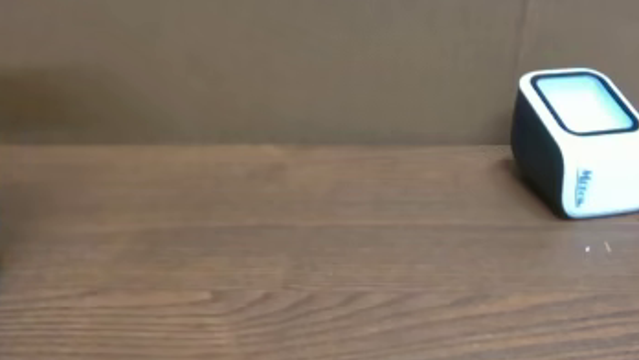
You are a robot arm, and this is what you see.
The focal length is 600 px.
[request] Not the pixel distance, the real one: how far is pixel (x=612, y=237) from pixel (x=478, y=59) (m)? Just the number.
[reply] 0.222
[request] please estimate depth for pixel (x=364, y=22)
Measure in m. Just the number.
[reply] 0.578
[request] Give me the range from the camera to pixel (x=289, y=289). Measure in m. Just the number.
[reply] 0.400
